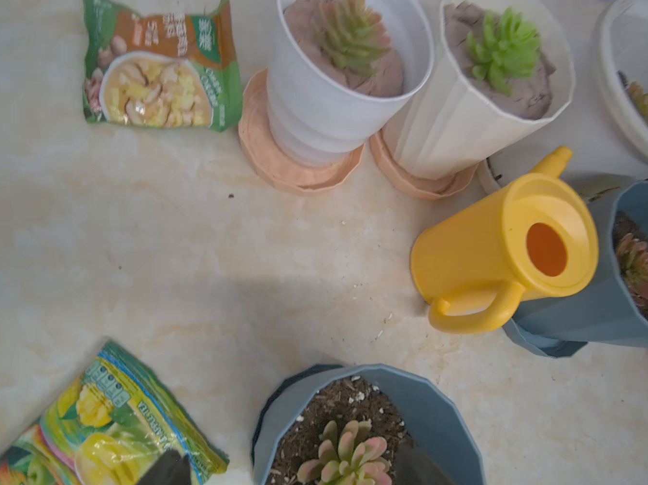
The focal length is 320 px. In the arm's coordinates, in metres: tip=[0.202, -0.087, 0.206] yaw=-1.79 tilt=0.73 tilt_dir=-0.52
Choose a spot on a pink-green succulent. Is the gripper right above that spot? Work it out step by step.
Pink-green succulent: pixel (348, 474)
Spot straight below the gripper: (224, 389)
Gap right in the image: about 0.074 m
Gap up in the image: about -0.043 m
Image right, in the arm's axes = (cos(yaw), sin(yaw)) = (cos(-1.79), sin(-1.79)) = (-0.217, -0.976)
Image up, in the arm's axes = (-sin(yaw), cos(yaw)) = (0.976, -0.217)
Move = gap right * image right + gap up * image up = 0.074 * (-0.217, -0.976) + (-0.043) * (0.976, -0.217) = (-0.058, -0.063) m
Target = tip + move = (0.202, -0.087) + (-0.058, -0.063) = (0.144, -0.150) m
Length of the move = sqrt((-0.058)^2 + (-0.063)^2) = 0.086 m
Lined up (within 0.02 m)? 0.086 >= 0.02, so no
